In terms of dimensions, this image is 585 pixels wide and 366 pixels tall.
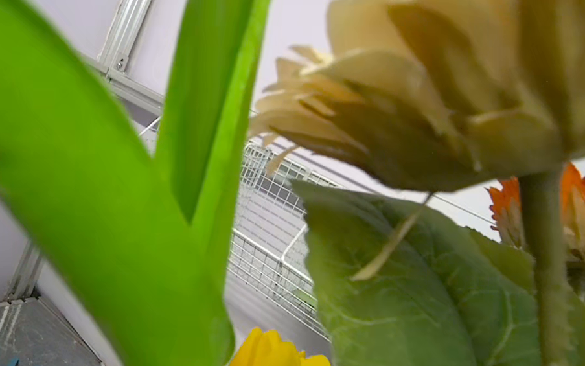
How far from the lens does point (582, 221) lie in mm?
235

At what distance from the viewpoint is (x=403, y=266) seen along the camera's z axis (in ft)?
0.357

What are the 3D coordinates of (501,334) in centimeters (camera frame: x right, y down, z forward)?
(4.5, 3.3, 11.4)

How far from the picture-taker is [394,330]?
0.099 m

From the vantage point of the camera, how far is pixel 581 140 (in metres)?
0.083

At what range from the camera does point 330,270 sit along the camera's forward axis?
0.336ft

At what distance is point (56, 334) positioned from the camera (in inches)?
24.61

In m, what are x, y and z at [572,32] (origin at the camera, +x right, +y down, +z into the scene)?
(0.037, -0.019, 0.073)

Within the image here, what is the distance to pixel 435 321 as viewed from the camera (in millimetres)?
105

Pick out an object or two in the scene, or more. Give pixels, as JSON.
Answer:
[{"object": "green tulip stem", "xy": [212, 54]}]

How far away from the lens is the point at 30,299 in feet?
2.201
